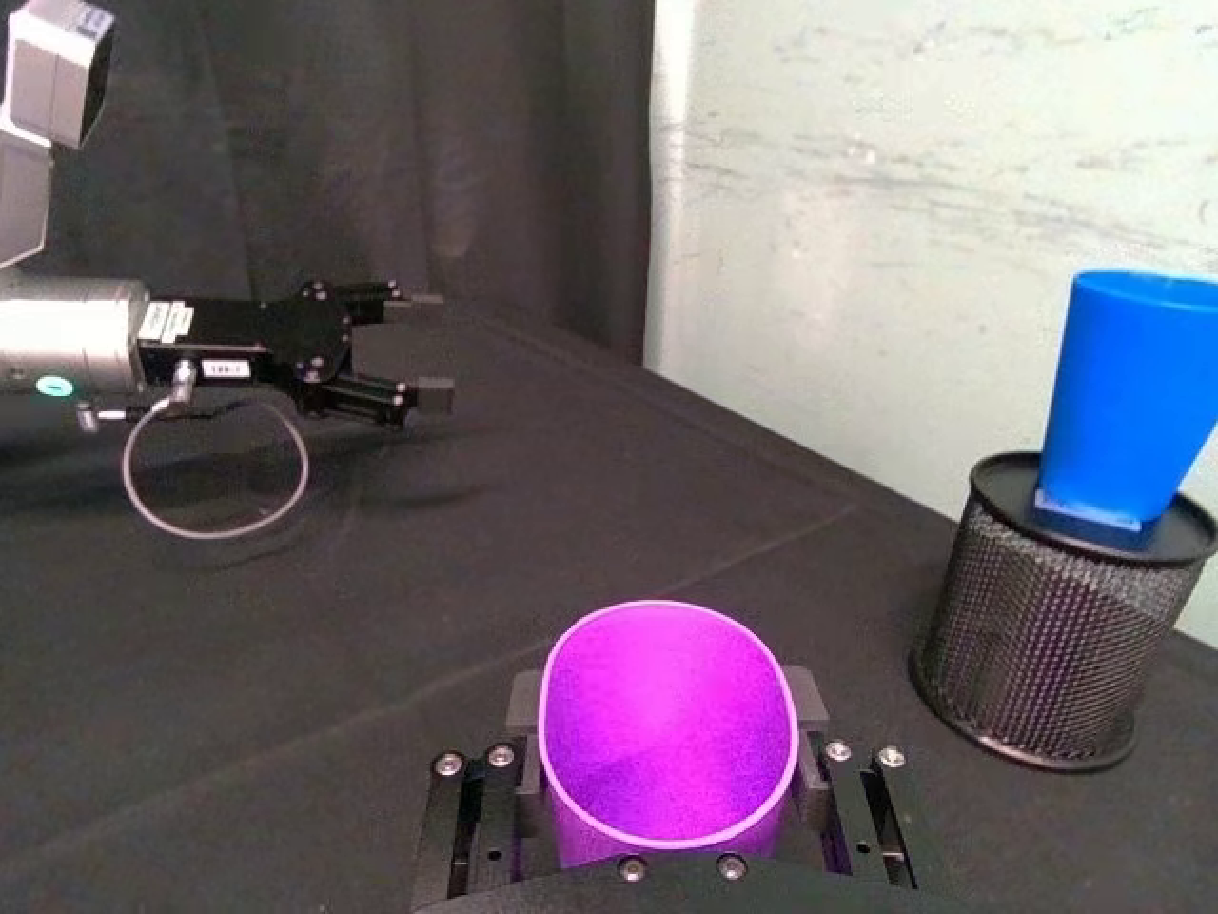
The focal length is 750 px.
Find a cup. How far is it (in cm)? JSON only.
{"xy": [1135, 391], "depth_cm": 24.5}
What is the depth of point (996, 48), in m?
0.633
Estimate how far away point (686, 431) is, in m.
0.572
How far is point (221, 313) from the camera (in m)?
0.380
